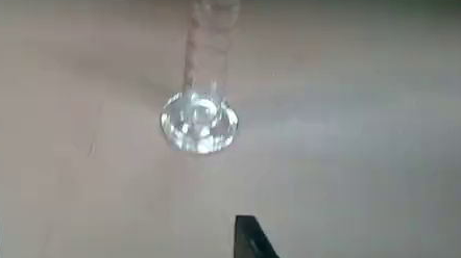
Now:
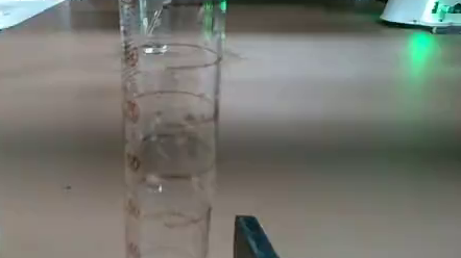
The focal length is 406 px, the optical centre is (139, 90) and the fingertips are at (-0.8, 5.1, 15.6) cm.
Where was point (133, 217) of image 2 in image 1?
[193, 29]
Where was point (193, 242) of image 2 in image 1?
[224, 41]
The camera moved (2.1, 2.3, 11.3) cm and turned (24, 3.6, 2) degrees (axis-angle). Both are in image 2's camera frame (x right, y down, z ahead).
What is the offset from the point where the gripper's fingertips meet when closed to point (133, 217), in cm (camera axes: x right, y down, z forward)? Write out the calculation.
Same point in image 1: (193, 29)
Lens distortion: small
With the camera's turn undone = (193, 29) rotated by (-24, -3.6, -2) degrees = (169, 201)
Disparity in x = 169 - 133 = 36 px
Pixels from centre = 169 - 139 = 30 px
Depth = (focal length * move right - pixels from centre * move ahead) / disparity = (406 * 2.1 - 30 * 11.3) / 36 = (852.6 - 339) / 36 = 513.6 / 36 = 14.3 cm
Right of the camera = (x - centre x) * depth / focal length = (133 - 139) * 14.3 / 406 = -0.2 cm
Down from the camera = (y - centre y) * depth / focal length = (217 - 90) * 14.3 / 406 = 4.5 cm
From the fingertips = (right, down, depth) - fingertips = (-0.2, 4.5, 14.3) - (-0.8, 5.1, 15.6) = (0.6, -0.6, -1.3) cm
Between the fingers? yes
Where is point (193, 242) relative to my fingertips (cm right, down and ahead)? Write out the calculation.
Same point in image 1: (224, 41)
Lens distortion: small, but there's too little parallax to triangulate reliably
Depth by eye ~ 13.7 cm
Right of the camera = (x - centre x) * depth / focal length = (193 - 139) * 13.7 / 406 = 1.8 cm
Down from the camera = (y - centre y) * depth / focal length = (242 - 90) * 13.7 / 406 = 5.1 cm
From the fingertips = (right, down, depth) - fingertips = (1.8, 5.1, 13.7) - (-0.8, 5.1, 15.6) = (2.6, 0.0, -1.9) cm
Between the fingers? maybe
